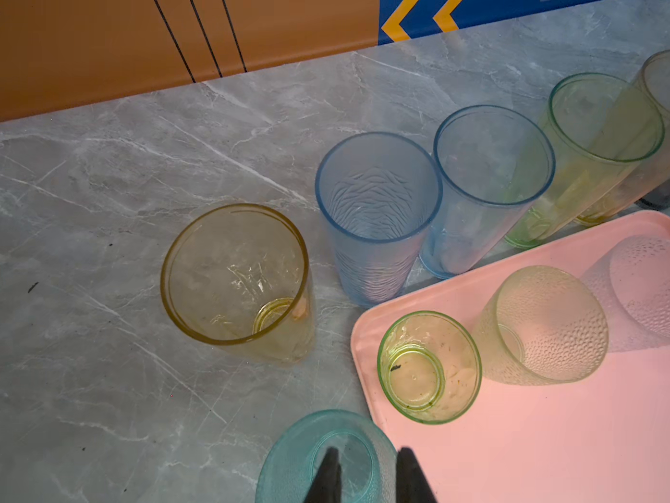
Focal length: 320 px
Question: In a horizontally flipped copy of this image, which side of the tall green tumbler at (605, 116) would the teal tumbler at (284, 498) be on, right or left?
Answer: Right

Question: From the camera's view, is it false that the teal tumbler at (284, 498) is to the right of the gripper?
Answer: Yes

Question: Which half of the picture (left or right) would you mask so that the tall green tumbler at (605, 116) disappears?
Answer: Right

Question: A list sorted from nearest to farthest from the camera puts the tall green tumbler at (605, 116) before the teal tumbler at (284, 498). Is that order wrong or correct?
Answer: Wrong

